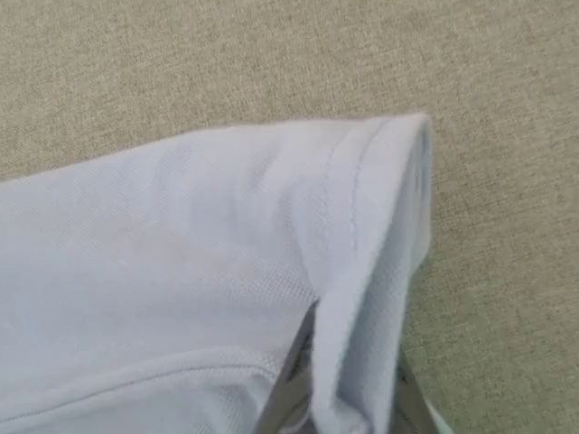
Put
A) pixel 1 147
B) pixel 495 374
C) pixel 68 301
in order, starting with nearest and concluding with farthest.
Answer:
pixel 495 374 → pixel 68 301 → pixel 1 147

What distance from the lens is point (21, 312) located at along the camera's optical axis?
154mm

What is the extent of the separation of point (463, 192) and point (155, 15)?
14.1 centimetres

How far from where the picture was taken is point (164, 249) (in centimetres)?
13.5

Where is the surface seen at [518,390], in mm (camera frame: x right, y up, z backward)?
(66, -50, -119)

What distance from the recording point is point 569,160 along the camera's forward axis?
13.2 cm

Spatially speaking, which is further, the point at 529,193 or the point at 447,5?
the point at 447,5

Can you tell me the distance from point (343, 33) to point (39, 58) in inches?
5.07

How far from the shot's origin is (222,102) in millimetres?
170

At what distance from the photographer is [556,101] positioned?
0.456 feet

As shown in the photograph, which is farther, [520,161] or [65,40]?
[65,40]

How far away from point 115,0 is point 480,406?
0.210 metres

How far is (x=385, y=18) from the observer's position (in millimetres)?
164

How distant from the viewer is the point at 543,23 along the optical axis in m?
0.149

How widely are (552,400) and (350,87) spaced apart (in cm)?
12.0

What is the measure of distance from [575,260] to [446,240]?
0.127 ft

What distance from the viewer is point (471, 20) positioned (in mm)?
156

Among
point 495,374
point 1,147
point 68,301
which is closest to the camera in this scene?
point 495,374

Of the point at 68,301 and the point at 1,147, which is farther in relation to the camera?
the point at 1,147

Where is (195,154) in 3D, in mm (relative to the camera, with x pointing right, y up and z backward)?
(-28, 19, -142)

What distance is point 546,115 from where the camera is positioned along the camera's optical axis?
13.8 cm

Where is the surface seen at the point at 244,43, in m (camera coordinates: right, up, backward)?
(-0.016, 0.065, -0.176)
